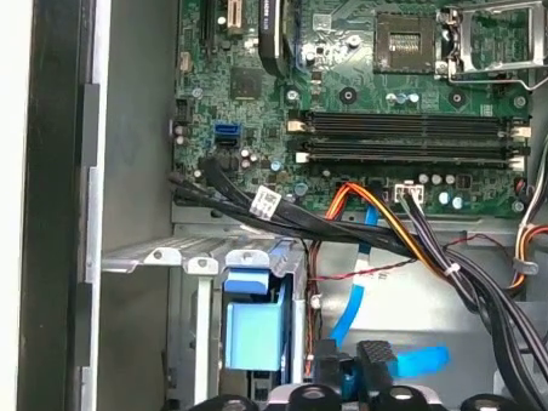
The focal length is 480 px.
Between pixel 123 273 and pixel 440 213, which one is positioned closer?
pixel 123 273

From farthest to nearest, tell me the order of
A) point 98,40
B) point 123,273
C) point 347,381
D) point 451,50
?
point 451,50 > point 123,273 > point 98,40 > point 347,381

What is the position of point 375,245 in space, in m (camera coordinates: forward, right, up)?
(0.275, 0.059, -0.023)

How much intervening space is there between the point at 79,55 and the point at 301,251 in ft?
0.465

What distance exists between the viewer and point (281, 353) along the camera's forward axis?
198 mm

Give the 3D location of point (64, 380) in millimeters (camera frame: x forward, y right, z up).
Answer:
(188, -77, -64)

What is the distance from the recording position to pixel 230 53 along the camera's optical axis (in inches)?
13.14

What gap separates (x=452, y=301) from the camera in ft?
1.118

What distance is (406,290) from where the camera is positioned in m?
0.344

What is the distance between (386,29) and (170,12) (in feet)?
0.483

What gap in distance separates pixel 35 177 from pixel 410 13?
256 millimetres

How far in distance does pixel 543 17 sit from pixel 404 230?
0.546 feet

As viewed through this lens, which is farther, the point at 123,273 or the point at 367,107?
the point at 367,107

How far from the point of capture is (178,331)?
0.358 metres

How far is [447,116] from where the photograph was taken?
311mm

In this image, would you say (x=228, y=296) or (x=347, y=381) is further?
(x=228, y=296)

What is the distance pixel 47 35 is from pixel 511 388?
25.1 cm

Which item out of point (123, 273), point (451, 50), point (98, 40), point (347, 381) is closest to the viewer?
point (347, 381)

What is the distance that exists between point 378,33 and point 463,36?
0.057 m

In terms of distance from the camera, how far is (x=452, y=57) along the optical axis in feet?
1.018

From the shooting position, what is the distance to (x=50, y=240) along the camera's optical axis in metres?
0.186

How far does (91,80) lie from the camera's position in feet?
0.619

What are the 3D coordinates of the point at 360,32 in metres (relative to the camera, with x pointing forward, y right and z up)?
(0.323, 0.060, 0.120)
